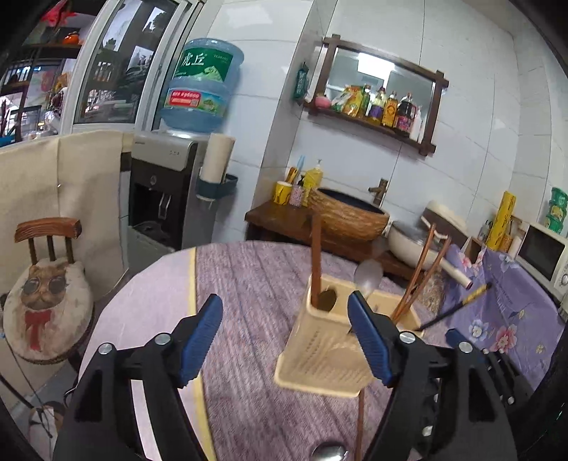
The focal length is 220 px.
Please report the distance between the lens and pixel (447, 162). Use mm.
948mm

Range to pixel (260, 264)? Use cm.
52.9cm

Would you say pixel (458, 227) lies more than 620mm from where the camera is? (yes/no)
Yes

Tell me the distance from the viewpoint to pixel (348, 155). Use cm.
110.4cm

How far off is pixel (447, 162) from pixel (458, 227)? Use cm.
41.1cm

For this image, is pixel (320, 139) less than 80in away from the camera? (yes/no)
Yes

